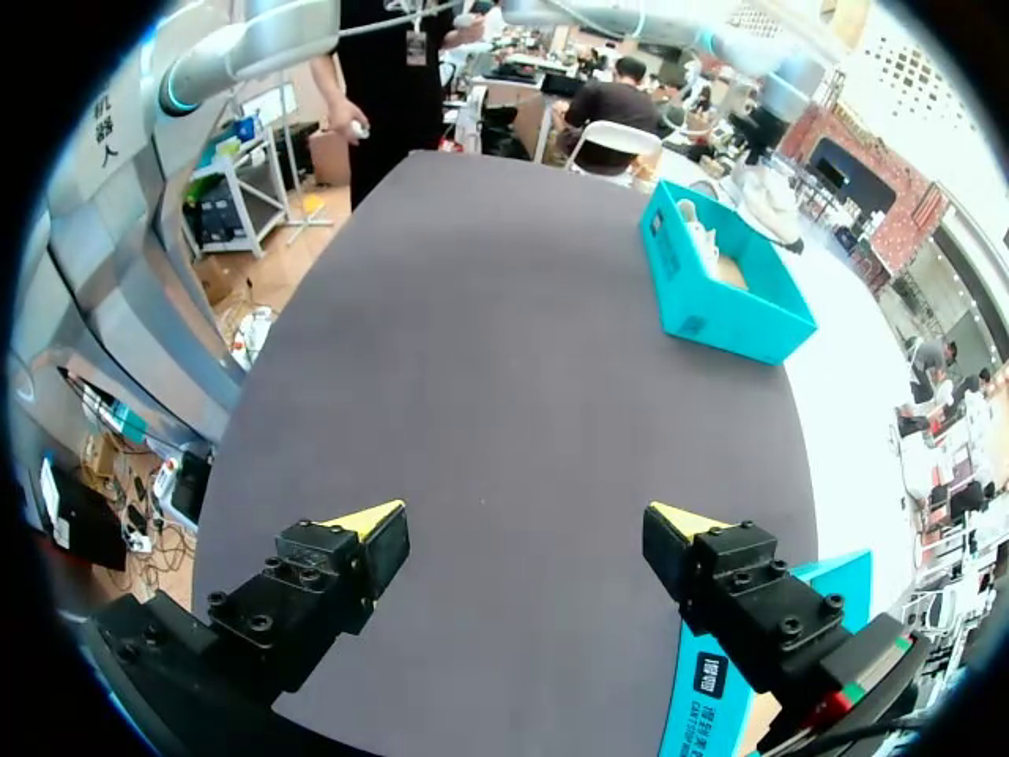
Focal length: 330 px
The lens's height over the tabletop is thirty-seven centimetres.
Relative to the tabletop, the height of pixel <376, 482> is zero centimetres.
